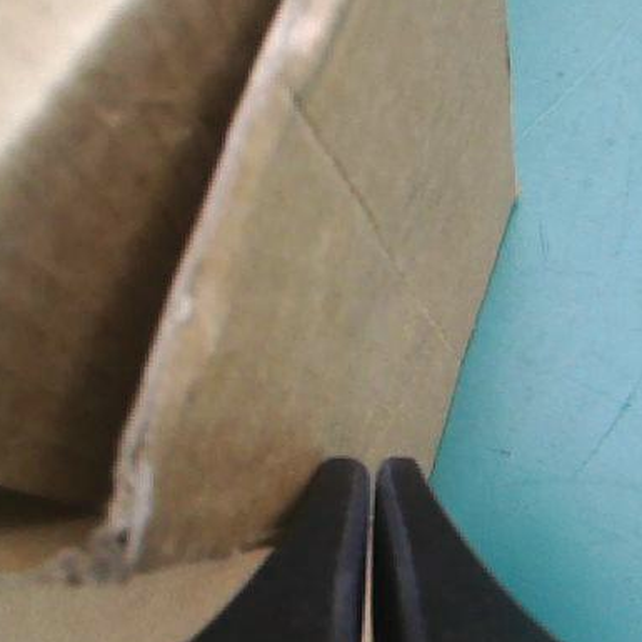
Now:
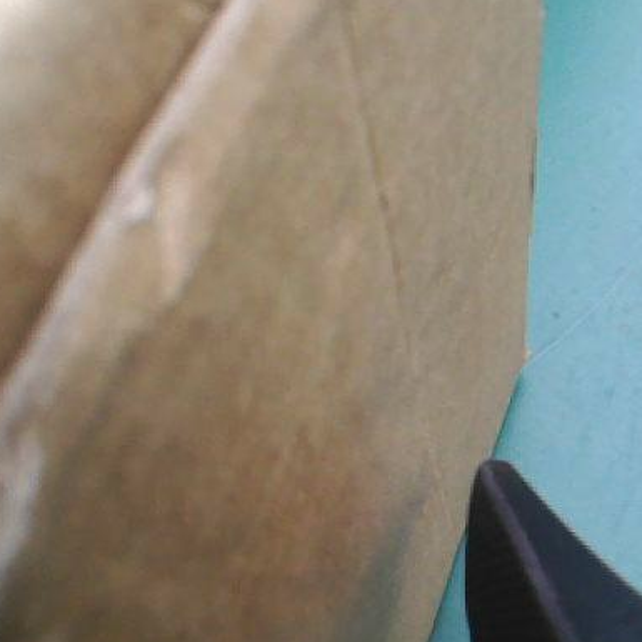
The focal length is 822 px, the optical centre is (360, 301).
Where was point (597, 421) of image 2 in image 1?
[598, 167]
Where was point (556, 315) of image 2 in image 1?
[559, 75]
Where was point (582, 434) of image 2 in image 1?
[585, 180]
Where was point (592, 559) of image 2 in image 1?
on the gripper
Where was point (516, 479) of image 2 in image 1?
on the gripper
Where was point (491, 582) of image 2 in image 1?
on the gripper
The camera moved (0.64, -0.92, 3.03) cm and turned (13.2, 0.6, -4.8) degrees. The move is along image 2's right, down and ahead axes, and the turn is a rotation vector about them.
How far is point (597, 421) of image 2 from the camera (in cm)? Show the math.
Same point in image 1: (598, 167)
Lens distortion: small
With the camera's turn undone = (598, 167) rotated by (-13.2, -0.6, 4.8) degrees = (589, 377)
Shift in y = 377 - 421 = -44 px
Pixels from centre = 377 - 301 = 76 px
Depth = (focal length * move down - pixels from centre * move ahead) / shift = (822 * (-0.92) - 76 * 3.03) / (-44) = (-756.24 - 230.28) / (-44) = -986.52 / (-44) = 22.4 cm
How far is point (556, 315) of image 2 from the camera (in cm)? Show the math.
Same point in image 1: (559, 75)
Lens distortion: small
With the camera's turn undone = (559, 75) rotated by (-13.2, -0.6, 4.8) degrees = (553, 286)
Shift in y = 286 - 315 = -29 px
Pixels from centre = 286 - 301 = -15 px
Depth = (focal length * move down - pixels from centre * move ahead) / shift = (822 * (-0.92) - (-15) * 3.03) / (-29) = (-756.24 - (-45.45)) / (-29) = -710.79 / (-29) = 24.5 cm
